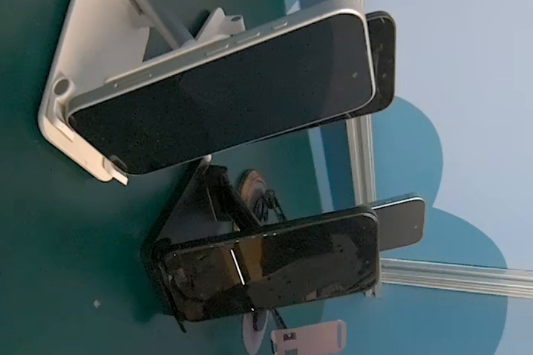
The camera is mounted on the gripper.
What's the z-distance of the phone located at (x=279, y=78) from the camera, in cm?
23.2 centimetres

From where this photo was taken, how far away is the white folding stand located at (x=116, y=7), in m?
0.281 metres

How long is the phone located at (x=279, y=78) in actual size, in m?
0.145 metres

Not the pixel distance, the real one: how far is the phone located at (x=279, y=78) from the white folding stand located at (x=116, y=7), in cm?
11.2 centimetres

